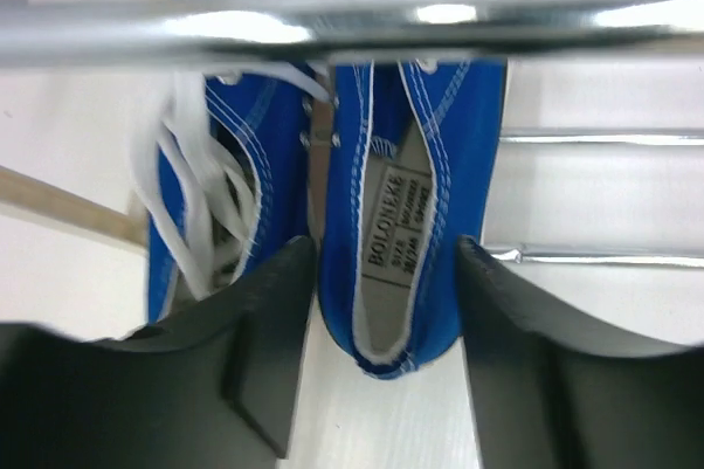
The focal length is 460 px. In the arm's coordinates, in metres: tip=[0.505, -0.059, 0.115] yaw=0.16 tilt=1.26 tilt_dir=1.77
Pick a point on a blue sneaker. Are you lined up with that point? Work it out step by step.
Blue sneaker: at (415, 123)
Going straight down, the gripper lands at: (381, 248)
Offset right in the image ≈ 0.012 m
Offset up in the image ≈ 0.042 m
Image right, in the arm's axes = (cos(yaw), sin(yaw)) = (cos(0.16), sin(0.16)) = (0.987, 0.159)
Image up, in the arm's axes = (-sin(yaw), cos(yaw)) = (-0.159, 0.987)
Move = offset right · image right + offset up · image up = 0.012 · (0.987, 0.159) + 0.042 · (-0.159, 0.987) = (0.005, 0.043) m
Target = tip + move = (0.505, -0.059) + (0.005, 0.043) = (0.510, -0.016) m
Distance to move = √(0.005² + 0.043²) = 0.043 m
Lined up (within 0.02 m)? 0.043 ≥ 0.02, so no
